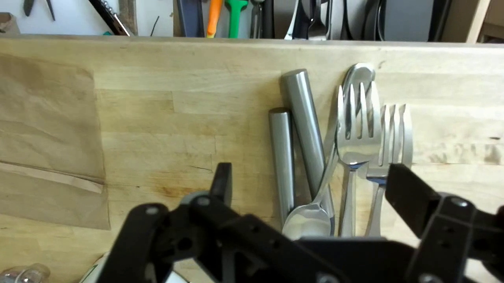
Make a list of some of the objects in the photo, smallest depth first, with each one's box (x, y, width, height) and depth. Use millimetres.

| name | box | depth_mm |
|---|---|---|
| silver spoon | [343, 63, 33, 51] | 257 |
| metal rod | [269, 108, 26, 117] | 269 |
| silver fork | [336, 81, 46, 156] | 272 |
| silver fork | [365, 105, 48, 132] | 274 |
| silver spoon | [282, 144, 57, 96] | 296 |
| brown paper bag | [0, 55, 109, 174] | 300 |
| black handled utensil | [177, 0, 29, 37] | 395 |
| black handled utensil | [262, 0, 13, 39] | 405 |
| silver spoon | [250, 0, 15, 39] | 417 |

